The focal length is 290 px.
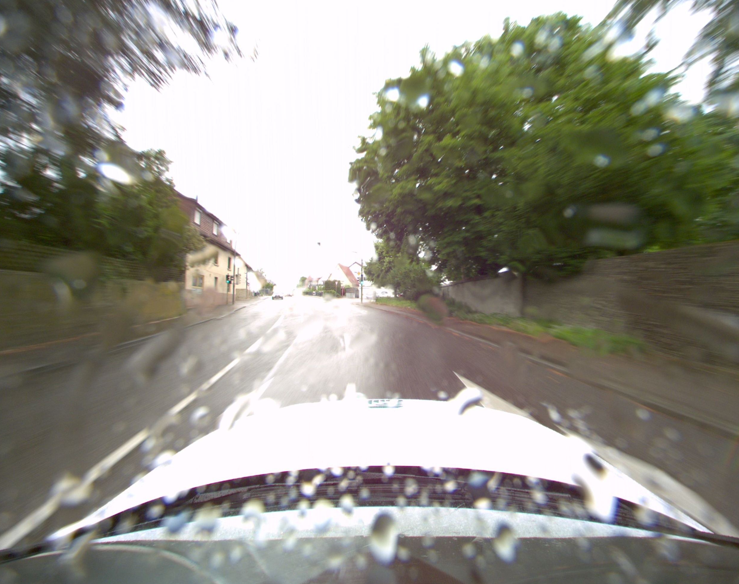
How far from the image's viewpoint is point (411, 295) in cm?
2661

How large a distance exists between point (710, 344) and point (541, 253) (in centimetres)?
436

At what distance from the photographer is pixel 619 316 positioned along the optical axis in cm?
731

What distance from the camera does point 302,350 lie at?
755 cm

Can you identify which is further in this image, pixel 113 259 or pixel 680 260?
pixel 113 259

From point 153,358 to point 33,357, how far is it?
2.55 meters

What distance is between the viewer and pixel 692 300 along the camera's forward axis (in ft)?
18.3

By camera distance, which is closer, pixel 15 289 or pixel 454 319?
pixel 15 289

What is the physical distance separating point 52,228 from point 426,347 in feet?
41.8

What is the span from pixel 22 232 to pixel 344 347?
9237mm

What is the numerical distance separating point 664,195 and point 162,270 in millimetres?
20455

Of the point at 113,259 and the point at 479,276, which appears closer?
the point at 113,259

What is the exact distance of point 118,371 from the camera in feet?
19.1

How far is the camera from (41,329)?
8.49m

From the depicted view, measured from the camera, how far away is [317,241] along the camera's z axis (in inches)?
1246

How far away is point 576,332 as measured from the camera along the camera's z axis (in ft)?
24.5

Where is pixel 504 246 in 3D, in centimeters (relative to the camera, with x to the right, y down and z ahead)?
(483, -160, 1019)

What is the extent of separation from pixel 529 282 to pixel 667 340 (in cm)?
587

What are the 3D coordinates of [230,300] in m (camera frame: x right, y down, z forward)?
(-15.28, 0.93, 32.36)

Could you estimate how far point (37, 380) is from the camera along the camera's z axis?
17.9 feet

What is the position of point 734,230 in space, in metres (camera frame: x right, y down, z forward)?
(17.66, -2.95, 13.58)

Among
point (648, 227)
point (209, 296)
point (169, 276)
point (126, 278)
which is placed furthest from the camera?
point (209, 296)

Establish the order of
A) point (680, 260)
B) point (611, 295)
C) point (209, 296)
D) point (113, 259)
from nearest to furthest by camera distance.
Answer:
point (680, 260) < point (611, 295) < point (113, 259) < point (209, 296)
